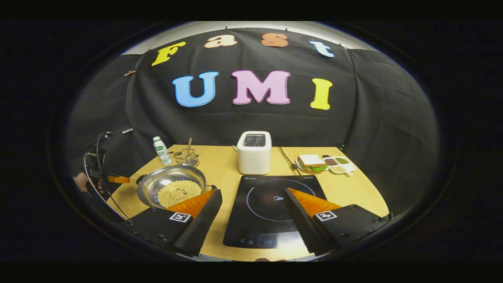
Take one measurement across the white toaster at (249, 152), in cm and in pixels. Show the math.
Actual size ≈ 11.7 cm
Edge pixels: (237, 152), (270, 152)
Apparent size = 270 − 237 = 33 px
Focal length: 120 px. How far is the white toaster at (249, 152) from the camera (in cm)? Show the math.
Distance = focal length × actual size / apparent size = 120 × 11.7 / 33 = 42.5 cm
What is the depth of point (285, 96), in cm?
68.7
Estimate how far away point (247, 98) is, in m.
0.714
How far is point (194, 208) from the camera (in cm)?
9.1
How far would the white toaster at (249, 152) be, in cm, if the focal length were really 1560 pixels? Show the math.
Distance = focal length × actual size / apparent size = 1560 × 11.7 / 33 = 553.1 cm
